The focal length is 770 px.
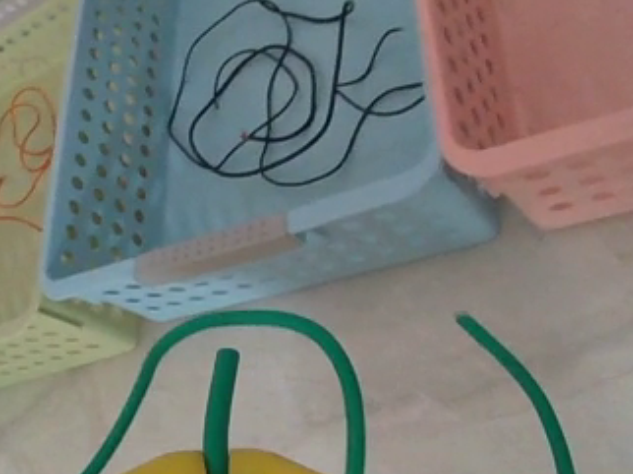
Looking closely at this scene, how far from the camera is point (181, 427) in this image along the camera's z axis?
1.293ft

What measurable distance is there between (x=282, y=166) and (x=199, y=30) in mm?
143

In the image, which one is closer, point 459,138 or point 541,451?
point 459,138

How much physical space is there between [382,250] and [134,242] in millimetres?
155

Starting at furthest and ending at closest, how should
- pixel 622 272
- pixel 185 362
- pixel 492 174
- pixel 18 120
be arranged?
1. pixel 18 120
2. pixel 185 362
3. pixel 622 272
4. pixel 492 174

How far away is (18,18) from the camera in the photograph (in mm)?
555

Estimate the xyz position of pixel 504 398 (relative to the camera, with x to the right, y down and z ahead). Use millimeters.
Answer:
(72, 63, 319)

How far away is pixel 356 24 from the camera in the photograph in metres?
0.431

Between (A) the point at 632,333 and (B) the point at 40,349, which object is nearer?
(A) the point at 632,333

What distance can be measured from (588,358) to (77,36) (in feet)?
1.032

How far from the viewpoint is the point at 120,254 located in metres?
0.415

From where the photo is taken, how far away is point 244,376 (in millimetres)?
386

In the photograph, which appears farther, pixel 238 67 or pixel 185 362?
pixel 238 67

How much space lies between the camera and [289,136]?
1.379 ft

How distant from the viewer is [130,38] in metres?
0.474

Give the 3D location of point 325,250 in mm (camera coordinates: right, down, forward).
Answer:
(3, 6, 337)

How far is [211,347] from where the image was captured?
1.327 feet

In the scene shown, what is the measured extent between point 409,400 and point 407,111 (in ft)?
0.465

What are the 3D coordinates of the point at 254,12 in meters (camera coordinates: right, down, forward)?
(-0.039, -0.142, 0.483)

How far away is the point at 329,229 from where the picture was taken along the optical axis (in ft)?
0.990

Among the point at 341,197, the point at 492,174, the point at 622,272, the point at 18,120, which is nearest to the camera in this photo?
the point at 492,174

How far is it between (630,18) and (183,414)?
0.914ft
